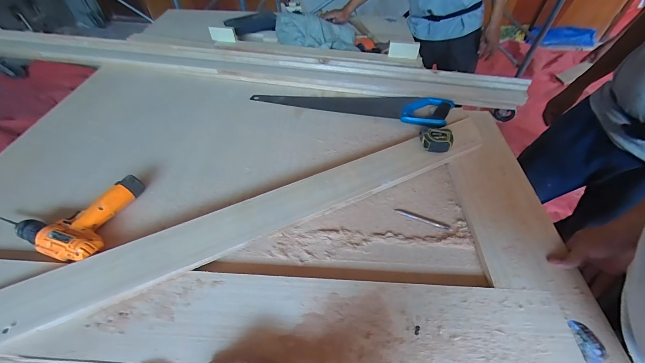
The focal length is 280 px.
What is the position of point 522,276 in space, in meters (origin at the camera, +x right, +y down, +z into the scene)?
(0.369, 0.175, 0.516)

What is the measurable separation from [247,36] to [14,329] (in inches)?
44.06

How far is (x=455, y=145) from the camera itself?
2.311ft

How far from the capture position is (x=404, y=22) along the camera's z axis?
1.311 metres

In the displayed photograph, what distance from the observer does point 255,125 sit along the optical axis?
32.04 inches

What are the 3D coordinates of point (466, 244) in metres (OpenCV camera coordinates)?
(0.295, 0.130, 0.572)

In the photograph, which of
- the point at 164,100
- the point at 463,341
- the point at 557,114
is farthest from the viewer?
the point at 557,114

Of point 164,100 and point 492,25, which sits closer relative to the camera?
point 164,100

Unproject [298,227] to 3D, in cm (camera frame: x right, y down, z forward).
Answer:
(-5.0, 9.9, 59.6)

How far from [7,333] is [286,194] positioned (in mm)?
486

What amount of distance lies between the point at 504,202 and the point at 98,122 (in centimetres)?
105.7

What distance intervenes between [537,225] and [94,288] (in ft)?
2.815

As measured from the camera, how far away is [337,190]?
2.036ft

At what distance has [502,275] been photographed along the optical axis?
51.6cm

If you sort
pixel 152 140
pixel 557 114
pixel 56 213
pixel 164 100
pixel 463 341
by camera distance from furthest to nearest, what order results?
pixel 557 114 → pixel 164 100 → pixel 152 140 → pixel 56 213 → pixel 463 341

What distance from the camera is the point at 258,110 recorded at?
86.4 cm

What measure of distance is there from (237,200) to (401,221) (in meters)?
0.380

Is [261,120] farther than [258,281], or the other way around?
[261,120]

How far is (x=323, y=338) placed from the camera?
445 mm

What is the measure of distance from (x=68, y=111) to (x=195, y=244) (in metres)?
0.621

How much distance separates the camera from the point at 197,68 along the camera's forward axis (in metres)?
0.963

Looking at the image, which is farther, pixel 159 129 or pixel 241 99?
pixel 241 99

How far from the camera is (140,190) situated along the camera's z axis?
628 mm
